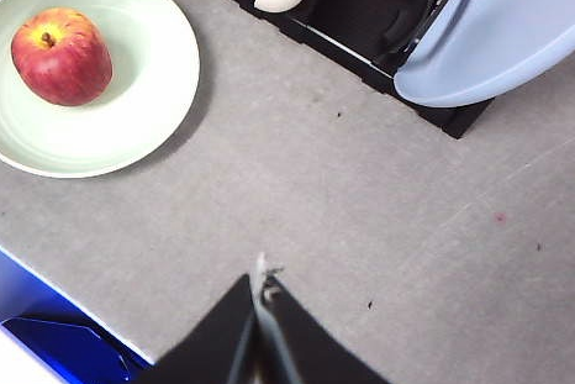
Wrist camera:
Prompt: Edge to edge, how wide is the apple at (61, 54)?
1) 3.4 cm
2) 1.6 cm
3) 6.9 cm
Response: 3) 6.9 cm

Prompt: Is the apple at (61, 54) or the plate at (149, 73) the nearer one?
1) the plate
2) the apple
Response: 2) the apple

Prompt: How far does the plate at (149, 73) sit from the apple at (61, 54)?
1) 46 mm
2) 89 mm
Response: 2) 89 mm

